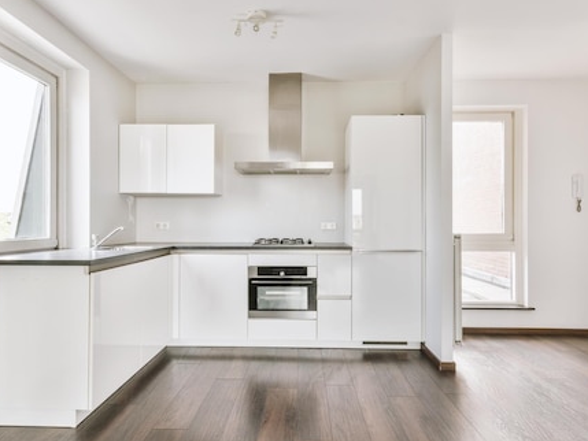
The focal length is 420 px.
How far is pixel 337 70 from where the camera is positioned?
4.13 metres

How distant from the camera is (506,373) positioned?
3171 mm

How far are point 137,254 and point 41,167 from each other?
1139 millimetres

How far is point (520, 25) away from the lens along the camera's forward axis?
323 centimetres

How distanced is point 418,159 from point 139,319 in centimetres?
260

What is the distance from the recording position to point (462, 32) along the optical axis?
3.35 meters

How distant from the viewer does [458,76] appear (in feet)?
14.1

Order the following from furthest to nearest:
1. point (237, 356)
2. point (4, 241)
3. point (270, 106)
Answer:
point (270, 106)
point (237, 356)
point (4, 241)

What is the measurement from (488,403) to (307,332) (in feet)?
5.17

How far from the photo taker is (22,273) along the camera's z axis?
7.42 feet

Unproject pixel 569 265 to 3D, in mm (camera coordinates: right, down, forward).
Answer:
(2785, 455, 4310)

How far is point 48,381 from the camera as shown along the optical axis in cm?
224

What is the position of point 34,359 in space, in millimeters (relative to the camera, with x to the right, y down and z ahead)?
(-1402, 753, 2249)

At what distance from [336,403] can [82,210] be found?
2.51 m

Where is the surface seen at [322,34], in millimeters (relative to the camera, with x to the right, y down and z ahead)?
(220, -1438, 3344)

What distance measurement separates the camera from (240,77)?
4.32 meters

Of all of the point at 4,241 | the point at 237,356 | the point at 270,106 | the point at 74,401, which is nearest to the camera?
the point at 74,401

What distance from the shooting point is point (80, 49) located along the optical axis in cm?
337

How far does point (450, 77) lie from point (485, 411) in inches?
94.9

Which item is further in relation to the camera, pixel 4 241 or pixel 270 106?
pixel 270 106

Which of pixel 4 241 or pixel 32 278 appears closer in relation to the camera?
pixel 32 278

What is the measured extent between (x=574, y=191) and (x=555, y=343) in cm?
153
